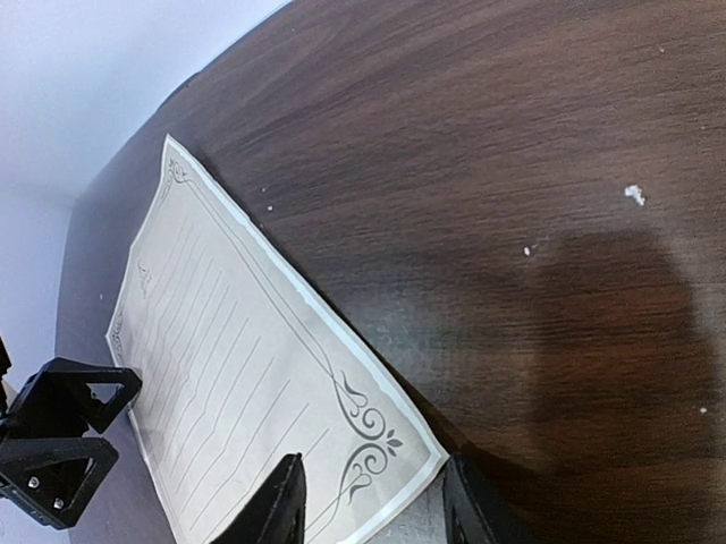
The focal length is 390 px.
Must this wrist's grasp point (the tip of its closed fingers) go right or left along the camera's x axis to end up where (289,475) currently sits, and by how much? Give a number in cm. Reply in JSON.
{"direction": "left", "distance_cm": 2.0}

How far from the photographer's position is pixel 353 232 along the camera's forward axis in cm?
13.0

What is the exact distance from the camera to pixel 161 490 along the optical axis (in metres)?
0.193

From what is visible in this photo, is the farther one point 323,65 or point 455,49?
point 323,65

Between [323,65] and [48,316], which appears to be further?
[48,316]

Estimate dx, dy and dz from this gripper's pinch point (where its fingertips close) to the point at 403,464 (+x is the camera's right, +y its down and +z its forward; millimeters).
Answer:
(9, 2, 11)

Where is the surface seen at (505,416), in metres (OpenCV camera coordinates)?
(0.035, 0.038, 0.089)

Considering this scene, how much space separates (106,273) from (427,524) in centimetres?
36.2

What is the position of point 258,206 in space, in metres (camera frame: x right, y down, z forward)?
(-0.049, -0.028, 0.167)

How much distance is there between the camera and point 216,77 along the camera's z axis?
232 mm

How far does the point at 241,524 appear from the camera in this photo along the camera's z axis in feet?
0.196

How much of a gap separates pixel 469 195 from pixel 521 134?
24 millimetres

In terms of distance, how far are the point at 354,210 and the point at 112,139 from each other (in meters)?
0.454

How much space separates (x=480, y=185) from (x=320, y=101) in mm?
87

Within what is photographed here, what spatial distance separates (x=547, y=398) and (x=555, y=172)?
58 millimetres

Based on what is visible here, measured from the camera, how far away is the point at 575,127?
89 mm

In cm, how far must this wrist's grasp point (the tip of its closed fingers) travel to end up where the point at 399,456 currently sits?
1.4

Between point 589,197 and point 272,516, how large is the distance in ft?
0.336

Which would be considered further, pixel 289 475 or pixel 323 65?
pixel 323 65

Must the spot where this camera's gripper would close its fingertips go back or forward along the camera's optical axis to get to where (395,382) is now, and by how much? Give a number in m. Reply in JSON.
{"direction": "forward", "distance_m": 0.018}

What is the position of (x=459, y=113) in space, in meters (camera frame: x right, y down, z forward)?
(0.029, -0.049, 0.112)

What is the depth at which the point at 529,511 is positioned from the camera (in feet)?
0.260

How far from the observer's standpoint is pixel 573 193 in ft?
0.289

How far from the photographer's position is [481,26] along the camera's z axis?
11.2 centimetres

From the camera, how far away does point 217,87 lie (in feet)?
0.743

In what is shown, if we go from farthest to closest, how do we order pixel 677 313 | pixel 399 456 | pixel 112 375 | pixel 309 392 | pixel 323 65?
1. pixel 112 375
2. pixel 323 65
3. pixel 309 392
4. pixel 399 456
5. pixel 677 313

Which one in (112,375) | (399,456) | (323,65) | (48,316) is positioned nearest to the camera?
(399,456)
